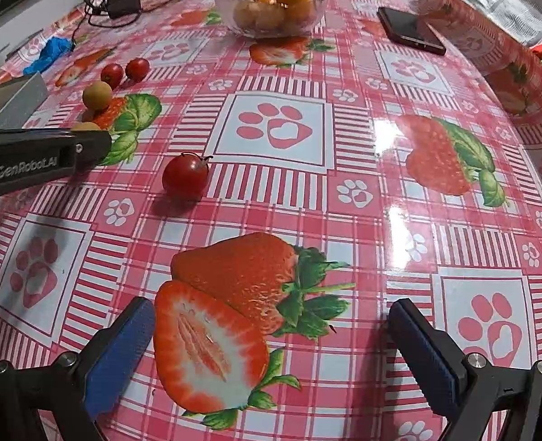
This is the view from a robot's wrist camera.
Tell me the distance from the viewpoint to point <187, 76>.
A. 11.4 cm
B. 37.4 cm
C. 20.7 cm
C. 20.7 cm
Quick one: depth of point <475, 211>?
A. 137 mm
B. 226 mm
A. 137 mm
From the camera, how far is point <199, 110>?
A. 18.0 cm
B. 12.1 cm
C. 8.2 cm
A. 18.0 cm
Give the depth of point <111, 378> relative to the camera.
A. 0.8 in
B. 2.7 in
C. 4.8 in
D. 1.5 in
B. 2.7 in
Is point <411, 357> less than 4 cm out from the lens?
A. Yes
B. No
B. No
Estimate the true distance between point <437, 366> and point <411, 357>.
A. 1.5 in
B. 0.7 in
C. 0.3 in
B. 0.7 in
